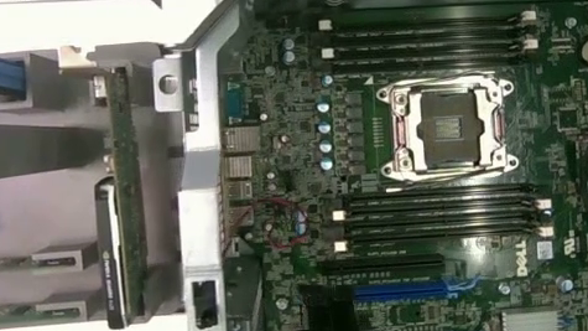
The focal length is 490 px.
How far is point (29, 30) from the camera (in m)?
0.376
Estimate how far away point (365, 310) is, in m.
0.356
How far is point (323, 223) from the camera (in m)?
0.356
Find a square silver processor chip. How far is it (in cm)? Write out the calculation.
Pixel: (448, 135)
Edges: (392, 132), (502, 124)
Apparent size = sqrt((502 - 392)**2 + (132 - 124)**2) = 110 px
Physical size ~ 8.2 cm
Depth = focal length * physical size / apparent size = 490 * 8.2 / 110 = 36.5 cm
